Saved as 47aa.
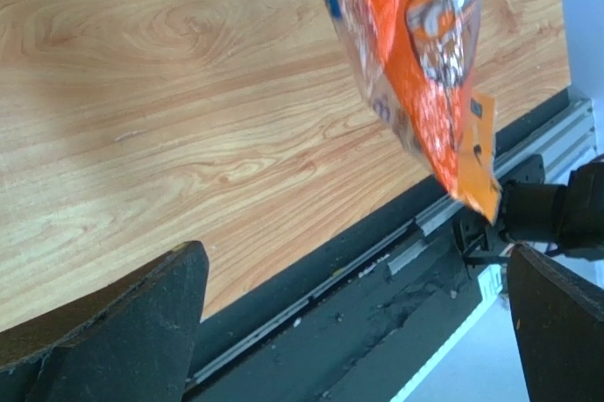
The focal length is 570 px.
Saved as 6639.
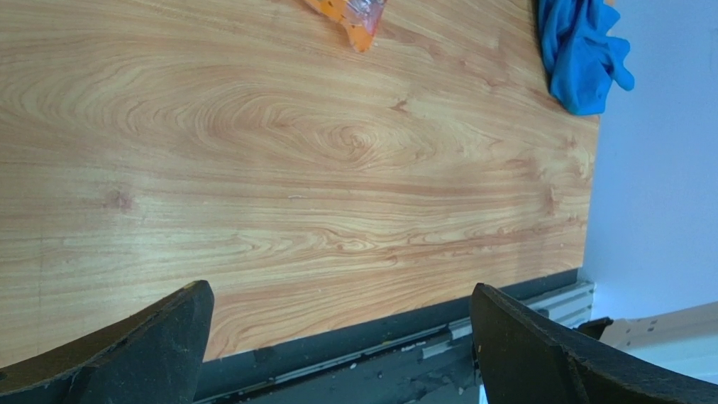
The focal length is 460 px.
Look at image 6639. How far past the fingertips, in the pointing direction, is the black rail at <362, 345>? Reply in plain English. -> The black rail at <362, 345> is 4.9 inches ahead.
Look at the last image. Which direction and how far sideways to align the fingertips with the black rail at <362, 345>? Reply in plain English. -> That's 0.7 inches to the right.
